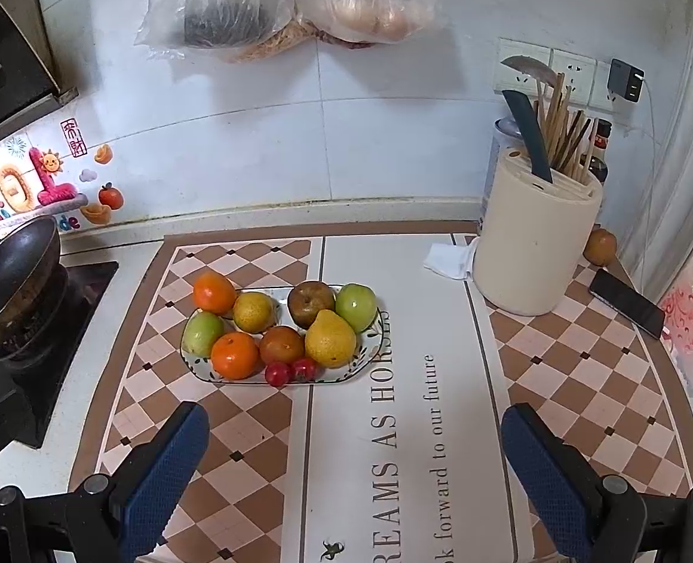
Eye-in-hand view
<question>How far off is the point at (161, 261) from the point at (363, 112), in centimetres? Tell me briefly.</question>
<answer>That's roughly 45.2 cm.</answer>
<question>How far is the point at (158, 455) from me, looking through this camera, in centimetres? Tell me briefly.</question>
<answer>It's about 8.2 cm away.</answer>
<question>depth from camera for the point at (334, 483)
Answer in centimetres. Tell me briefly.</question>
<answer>Depth: 35.9 cm.</answer>
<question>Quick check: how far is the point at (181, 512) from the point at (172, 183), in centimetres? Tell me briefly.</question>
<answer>Approximately 54.3 cm.</answer>
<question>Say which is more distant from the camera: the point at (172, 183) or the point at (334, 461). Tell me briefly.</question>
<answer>The point at (172, 183).</answer>
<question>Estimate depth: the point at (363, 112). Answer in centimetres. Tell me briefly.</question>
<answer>About 52.9 cm from the camera.</answer>
